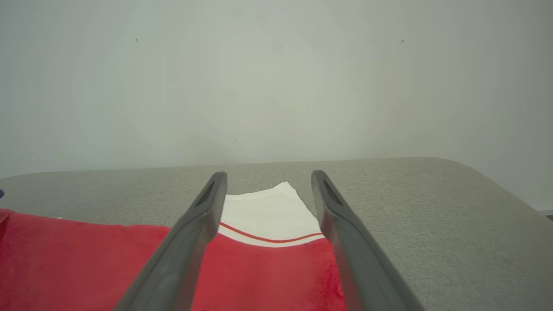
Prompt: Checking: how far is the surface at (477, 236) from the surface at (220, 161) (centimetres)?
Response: The 3D distance between the surface at (477, 236) and the surface at (220, 161) comes to 53 cm.

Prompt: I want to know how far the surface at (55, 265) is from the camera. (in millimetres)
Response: The surface at (55, 265) has a depth from the camera of 206 mm.

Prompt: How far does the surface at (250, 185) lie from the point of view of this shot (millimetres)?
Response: Measured from the camera, the surface at (250, 185) is 330 mm away.

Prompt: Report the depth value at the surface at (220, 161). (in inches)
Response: The estimated depth of the surface at (220, 161) from the camera is 23 in.

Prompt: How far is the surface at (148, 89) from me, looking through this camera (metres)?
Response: The camera is separated from the surface at (148, 89) by 0.51 m.

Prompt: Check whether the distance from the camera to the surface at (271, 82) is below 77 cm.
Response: yes

